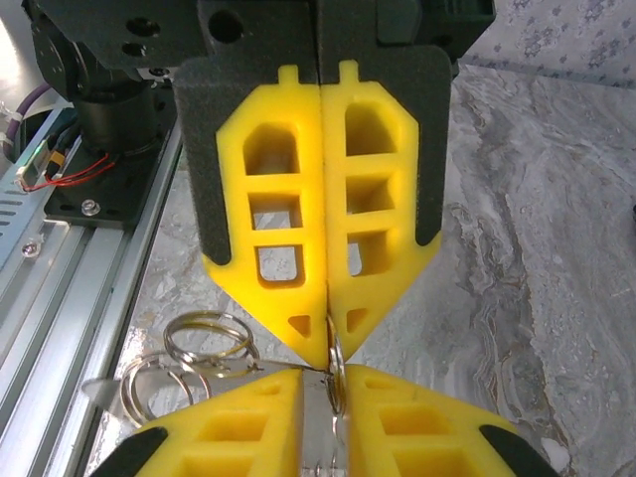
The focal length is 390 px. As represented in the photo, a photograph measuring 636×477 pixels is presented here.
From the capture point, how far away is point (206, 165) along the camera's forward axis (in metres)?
0.072

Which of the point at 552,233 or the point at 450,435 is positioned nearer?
the point at 450,435

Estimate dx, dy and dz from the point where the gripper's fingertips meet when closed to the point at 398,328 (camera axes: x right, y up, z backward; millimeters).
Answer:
(60, -33, -203)

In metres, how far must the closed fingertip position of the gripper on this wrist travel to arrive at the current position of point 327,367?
0.008

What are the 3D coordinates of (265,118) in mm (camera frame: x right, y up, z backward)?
(-10, 22, -72)

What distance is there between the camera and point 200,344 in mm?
266

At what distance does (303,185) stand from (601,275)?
0.395 metres

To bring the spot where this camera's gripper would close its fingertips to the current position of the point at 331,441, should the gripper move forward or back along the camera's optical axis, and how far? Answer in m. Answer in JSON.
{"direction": "forward", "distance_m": 0.148}

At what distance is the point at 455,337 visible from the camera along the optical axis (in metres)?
0.299

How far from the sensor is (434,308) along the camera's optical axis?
0.312m

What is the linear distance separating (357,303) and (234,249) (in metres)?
0.029

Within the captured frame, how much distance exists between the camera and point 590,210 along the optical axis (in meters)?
0.419

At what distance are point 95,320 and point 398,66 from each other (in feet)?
0.890

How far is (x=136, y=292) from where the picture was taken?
11.42 inches

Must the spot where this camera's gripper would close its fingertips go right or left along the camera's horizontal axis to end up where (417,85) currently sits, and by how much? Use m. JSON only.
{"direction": "right", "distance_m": 0.018}

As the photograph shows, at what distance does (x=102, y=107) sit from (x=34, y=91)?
143 millimetres

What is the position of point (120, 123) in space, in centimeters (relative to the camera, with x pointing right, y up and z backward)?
(-16.3, 9.4, -31.5)

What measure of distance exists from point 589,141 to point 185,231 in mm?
516

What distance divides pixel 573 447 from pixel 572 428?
0.013 metres

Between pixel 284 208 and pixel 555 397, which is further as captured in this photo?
pixel 555 397

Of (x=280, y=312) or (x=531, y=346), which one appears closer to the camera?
(x=280, y=312)

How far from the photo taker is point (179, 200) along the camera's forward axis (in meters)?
0.339

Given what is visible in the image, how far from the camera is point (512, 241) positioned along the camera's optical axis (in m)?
0.371

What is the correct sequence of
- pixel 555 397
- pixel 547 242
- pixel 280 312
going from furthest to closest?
1. pixel 547 242
2. pixel 555 397
3. pixel 280 312

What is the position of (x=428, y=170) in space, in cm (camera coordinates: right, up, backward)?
(2.3, 1.4, -8.0)

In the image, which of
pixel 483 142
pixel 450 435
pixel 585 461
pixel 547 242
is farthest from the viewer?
pixel 483 142

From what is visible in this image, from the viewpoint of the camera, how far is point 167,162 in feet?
1.189
